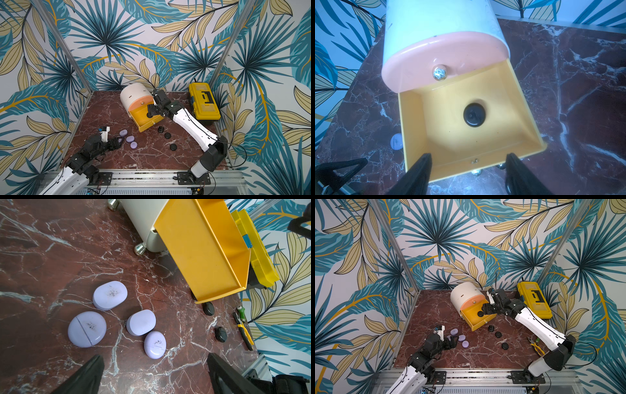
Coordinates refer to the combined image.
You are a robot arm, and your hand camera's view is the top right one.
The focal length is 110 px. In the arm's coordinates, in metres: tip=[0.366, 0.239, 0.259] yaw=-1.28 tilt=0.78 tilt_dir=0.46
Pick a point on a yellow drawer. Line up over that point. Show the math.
Yellow drawer: at (412, 128)
Spot straight below the gripper: (479, 143)
Offset right in the picture ≈ -0.131 m
Offset up in the picture ≈ 0.028 m
Picture right, in the arm's axes = (cos(yaw), sin(yaw)) = (cos(-1.28), sin(-1.28)) = (0.287, -0.958)
Picture up, in the arm's axes = (-sin(yaw), cos(yaw)) = (0.958, 0.287)
Move = offset right × picture right + offset up × picture up = -0.131 × (0.287, -0.958) + 0.028 × (0.958, 0.287) = (-0.011, 0.134) m
Goal = tip + move = (0.366, 0.239) + (-0.011, 0.134) = (0.355, 0.373) m
Distance to move = √((-0.011)² + 0.134²) = 0.134 m
Lined up before the move (within 0.02 m)? 0.134 ≥ 0.02, so no
